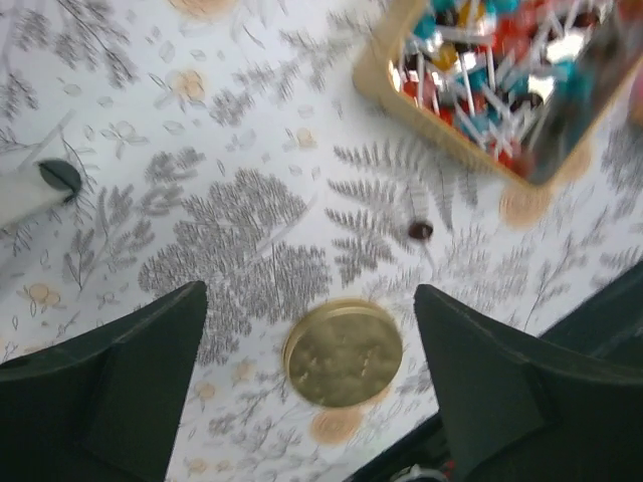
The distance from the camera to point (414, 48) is 0.21 m.
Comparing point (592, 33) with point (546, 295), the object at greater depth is point (546, 295).
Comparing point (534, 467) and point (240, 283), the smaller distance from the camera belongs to point (534, 467).
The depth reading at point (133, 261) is 0.23 m.
